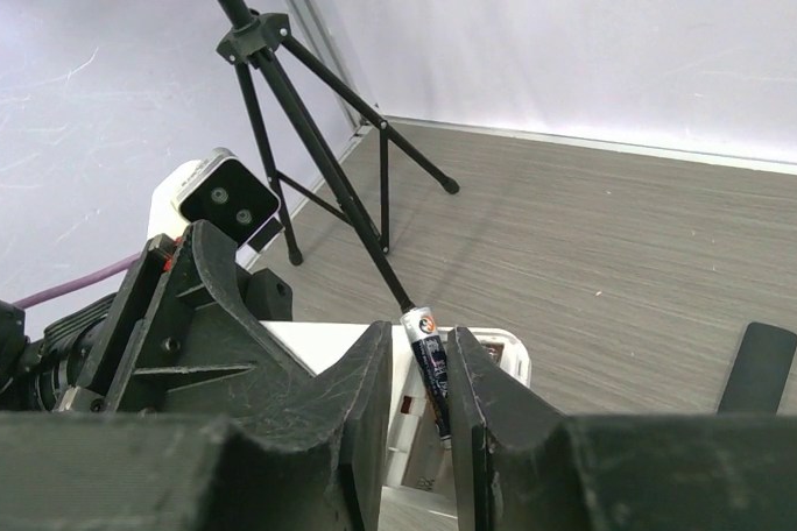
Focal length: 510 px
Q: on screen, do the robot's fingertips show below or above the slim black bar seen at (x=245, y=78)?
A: below
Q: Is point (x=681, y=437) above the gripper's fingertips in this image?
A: nope
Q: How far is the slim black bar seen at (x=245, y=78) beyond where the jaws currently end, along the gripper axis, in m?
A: 0.361 m
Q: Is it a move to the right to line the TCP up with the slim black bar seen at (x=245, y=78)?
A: nope
